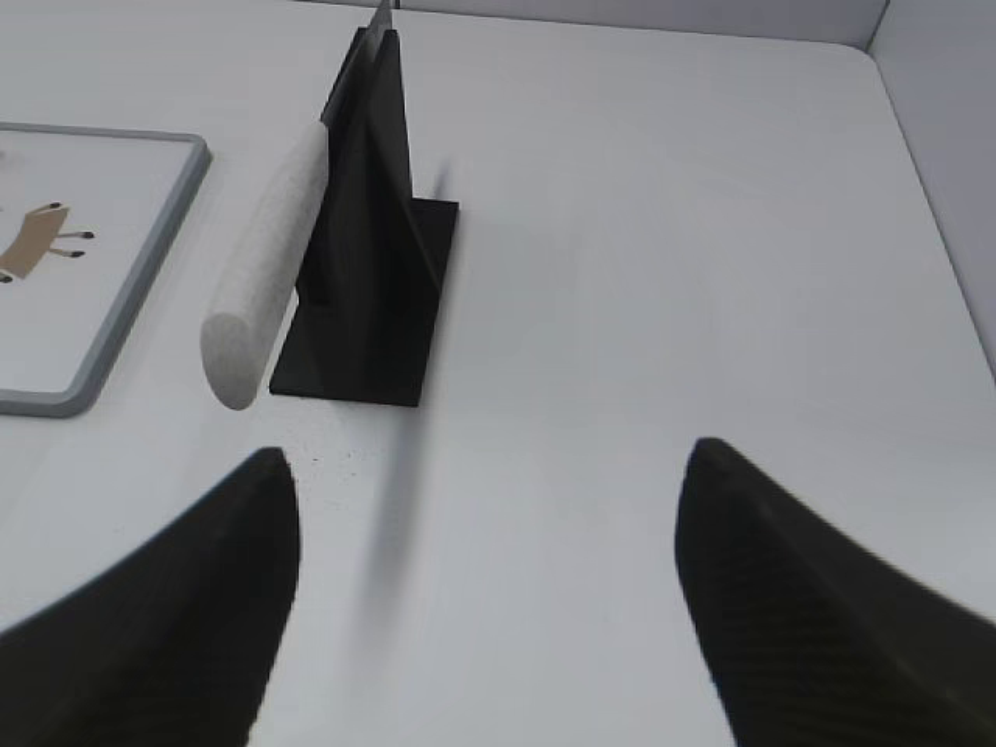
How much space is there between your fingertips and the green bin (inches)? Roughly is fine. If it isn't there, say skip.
skip
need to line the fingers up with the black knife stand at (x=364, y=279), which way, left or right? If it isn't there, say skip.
left
